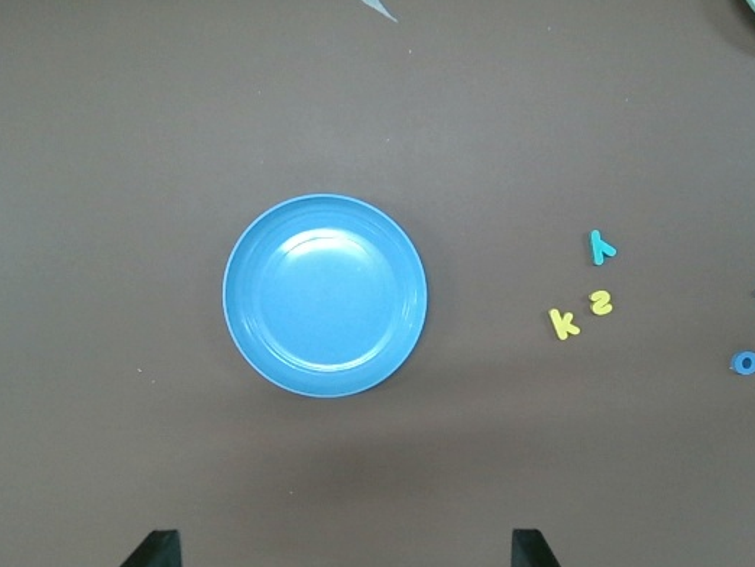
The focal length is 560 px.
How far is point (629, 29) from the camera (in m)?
0.533
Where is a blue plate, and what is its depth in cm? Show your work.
Location: (326, 284)
Opposite edges: (324, 194), (324, 397)
Size in pixels = 397 − 194 = 203 px
Actual size ≈ 19.7 cm
Distance = focal length × actual size ÷ size in pixels = 560 × 19.7 ÷ 203 = 54.3 cm
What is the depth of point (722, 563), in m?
0.608
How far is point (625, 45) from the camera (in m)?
0.535
